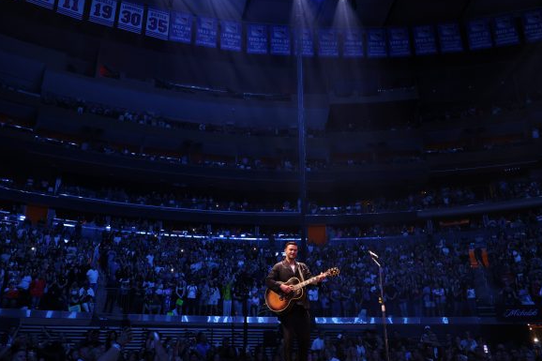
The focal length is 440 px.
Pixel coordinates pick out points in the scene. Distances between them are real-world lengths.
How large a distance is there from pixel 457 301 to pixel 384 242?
36.6 feet

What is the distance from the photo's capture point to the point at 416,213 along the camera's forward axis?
91.9ft

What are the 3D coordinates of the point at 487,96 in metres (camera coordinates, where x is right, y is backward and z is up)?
(15.29, -31.74, 5.95)

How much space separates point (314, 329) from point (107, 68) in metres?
21.5

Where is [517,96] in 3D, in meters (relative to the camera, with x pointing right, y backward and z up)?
(16.85, -30.75, 5.76)

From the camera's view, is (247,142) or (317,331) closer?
(317,331)

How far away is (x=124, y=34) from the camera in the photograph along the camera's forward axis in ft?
86.4

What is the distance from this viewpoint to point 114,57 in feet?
92.4

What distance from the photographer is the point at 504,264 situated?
20.4m

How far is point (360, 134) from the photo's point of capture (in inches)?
1222

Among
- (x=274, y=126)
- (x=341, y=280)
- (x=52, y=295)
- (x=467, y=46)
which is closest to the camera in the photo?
(x=52, y=295)

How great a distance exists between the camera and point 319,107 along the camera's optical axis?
104 feet

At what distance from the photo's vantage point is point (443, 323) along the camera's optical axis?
55.3 feet

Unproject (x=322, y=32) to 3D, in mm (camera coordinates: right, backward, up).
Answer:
(3176, -27994, 9324)

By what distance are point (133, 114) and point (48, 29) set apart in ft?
22.3

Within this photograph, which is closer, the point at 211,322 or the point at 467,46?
the point at 211,322

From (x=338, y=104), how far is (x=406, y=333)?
18.4m

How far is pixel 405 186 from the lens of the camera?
31.5 m

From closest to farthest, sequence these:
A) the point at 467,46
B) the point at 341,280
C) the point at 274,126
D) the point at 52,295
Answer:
the point at 52,295 < the point at 341,280 < the point at 467,46 < the point at 274,126

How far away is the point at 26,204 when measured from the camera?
24868 mm

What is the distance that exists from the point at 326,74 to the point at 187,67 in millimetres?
9878

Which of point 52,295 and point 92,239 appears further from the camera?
point 92,239

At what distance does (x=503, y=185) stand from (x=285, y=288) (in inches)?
1053
